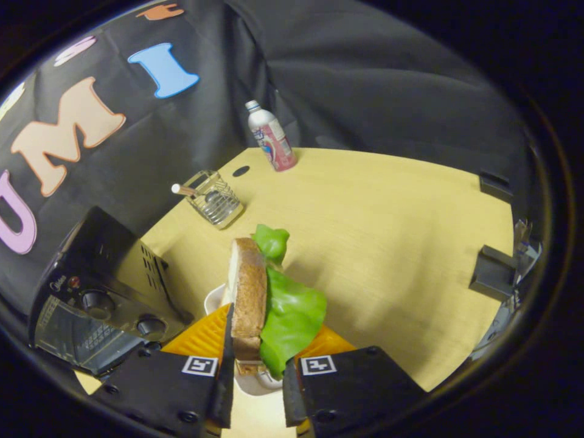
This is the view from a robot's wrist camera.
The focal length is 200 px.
**Looking at this photo, what's the depth of the wooden table near x=389, y=243? Use millimeters. Leave out the unit. It may not be in the frame, in which case answer skip.**
218

**Does the photo show a pink-and-white bottle?**
yes

**Locate the black toaster oven with one point. It may not be in the frame, in which case answer skip.**
x=104, y=298

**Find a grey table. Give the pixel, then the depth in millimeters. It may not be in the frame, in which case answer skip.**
skip

